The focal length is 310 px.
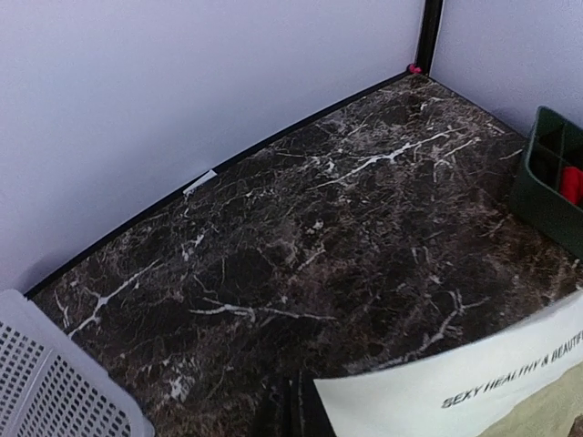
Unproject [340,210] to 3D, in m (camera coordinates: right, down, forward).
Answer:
(0.075, -0.012, 0.413)

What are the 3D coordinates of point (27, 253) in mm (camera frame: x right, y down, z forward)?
(-386, 51, 360)

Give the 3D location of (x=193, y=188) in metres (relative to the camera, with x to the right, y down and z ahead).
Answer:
(-0.137, -0.047, 0.460)

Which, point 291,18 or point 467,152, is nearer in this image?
point 291,18

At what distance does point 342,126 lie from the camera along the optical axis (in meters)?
0.515

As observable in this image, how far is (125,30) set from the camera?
28.0 cm

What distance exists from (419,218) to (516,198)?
0.159 metres

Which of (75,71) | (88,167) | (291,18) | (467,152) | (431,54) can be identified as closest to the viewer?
(75,71)

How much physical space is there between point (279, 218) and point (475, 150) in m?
0.360

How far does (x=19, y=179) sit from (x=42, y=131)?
7.3 cm

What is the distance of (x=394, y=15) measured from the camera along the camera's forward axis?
51.1 centimetres

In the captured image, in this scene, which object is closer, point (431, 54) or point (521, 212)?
point (521, 212)

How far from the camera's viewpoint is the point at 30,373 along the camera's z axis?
0.285 metres

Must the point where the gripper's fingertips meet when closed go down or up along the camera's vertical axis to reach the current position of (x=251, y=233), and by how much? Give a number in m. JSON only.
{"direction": "up", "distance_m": 0.036}

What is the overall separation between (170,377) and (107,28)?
39.7 cm

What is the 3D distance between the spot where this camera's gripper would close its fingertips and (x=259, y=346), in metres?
0.245

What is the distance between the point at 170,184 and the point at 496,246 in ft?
1.602

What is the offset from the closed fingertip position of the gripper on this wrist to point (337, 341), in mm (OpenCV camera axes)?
(55, 77, 223)

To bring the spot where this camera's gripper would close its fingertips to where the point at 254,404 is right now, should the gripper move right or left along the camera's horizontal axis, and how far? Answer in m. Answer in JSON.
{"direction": "left", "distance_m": 0.032}

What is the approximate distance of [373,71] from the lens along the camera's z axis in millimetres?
581

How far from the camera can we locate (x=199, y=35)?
34.1 centimetres

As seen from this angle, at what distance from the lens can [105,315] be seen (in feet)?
1.149

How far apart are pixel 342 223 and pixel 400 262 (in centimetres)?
9.1

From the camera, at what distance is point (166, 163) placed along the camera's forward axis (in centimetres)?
43.8

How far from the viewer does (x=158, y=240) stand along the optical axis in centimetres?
41.2

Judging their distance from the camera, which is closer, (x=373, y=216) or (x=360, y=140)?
(x=373, y=216)

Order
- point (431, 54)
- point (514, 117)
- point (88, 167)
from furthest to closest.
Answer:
point (431, 54), point (514, 117), point (88, 167)
